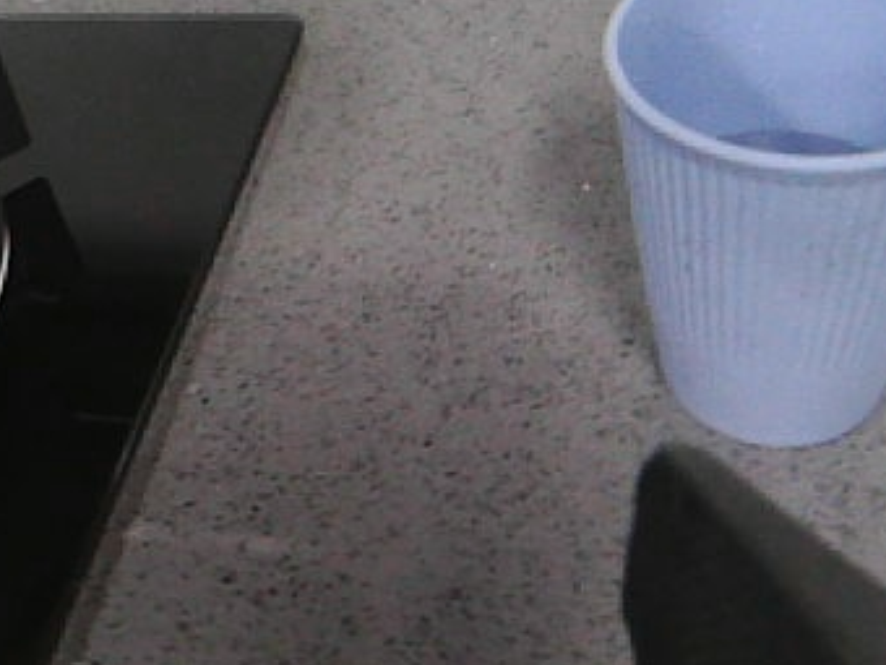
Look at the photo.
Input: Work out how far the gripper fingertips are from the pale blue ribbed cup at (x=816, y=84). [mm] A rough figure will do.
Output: 244
